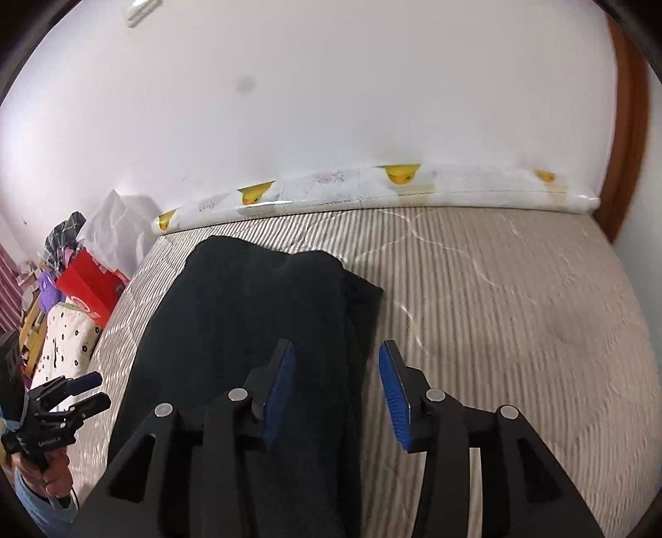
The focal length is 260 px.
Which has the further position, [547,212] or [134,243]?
[134,243]

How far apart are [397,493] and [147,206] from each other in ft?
2.358

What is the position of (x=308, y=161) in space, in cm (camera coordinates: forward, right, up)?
(38.3, -4.4, 19.6)

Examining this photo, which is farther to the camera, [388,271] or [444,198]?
[444,198]

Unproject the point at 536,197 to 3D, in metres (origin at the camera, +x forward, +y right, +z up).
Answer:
(0.276, 0.300, 0.126)

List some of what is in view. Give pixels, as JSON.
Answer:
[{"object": "garment", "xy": [248, 331]}, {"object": "dotted cloth", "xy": [66, 339]}]

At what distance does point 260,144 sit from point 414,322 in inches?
14.18

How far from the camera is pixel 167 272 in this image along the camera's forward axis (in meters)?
0.389

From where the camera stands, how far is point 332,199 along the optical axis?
1.190 ft

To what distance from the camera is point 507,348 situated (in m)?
0.191

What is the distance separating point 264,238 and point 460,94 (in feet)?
1.203

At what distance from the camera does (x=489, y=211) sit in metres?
0.311

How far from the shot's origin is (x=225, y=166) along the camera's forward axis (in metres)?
0.406

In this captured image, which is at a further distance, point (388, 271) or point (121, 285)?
point (121, 285)

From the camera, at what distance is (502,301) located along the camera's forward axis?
0.730ft

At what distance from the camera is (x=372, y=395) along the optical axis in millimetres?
199

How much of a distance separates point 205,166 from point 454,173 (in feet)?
1.441

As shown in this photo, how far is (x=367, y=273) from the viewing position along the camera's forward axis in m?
0.288
